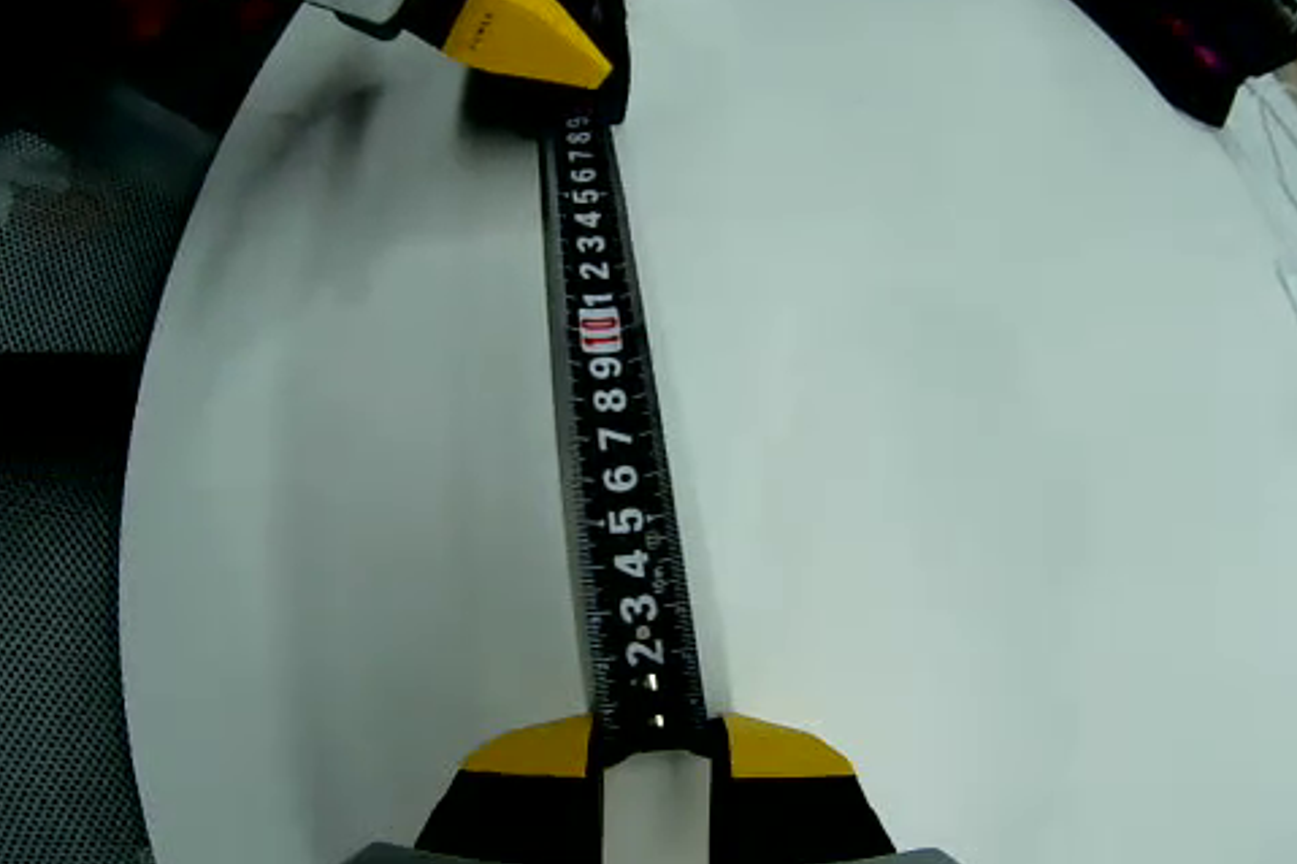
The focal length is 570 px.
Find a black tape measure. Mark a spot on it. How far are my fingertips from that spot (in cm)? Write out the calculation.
Where the fingertips would meet: pixel (677, 696), depth ≈ 12.5 cm
Black tape measure: pixel (632, 583), depth ≈ 11.7 cm
Ahead = object depth − fingertip depth = 11.7 − 12.5 = -0.8 cm
Right of the fingertips ≈ -1.0 cm
Down from the fingertips ≈ -3.0 cm
Distance = √(ahead² + right² + down²) = √((-0.8)² + (-1.0)² + (-3.0)²) = 3.3 cm
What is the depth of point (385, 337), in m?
0.161
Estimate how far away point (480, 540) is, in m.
0.140
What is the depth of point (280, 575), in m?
0.137
